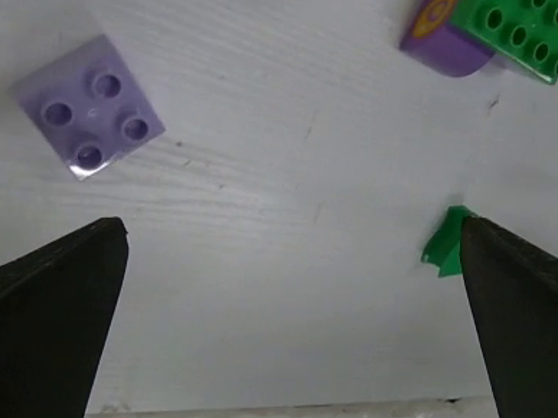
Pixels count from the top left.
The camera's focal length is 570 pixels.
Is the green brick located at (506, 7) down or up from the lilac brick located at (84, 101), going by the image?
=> up
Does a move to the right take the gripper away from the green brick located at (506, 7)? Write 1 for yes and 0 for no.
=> 0
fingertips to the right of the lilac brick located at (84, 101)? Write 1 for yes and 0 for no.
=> 1
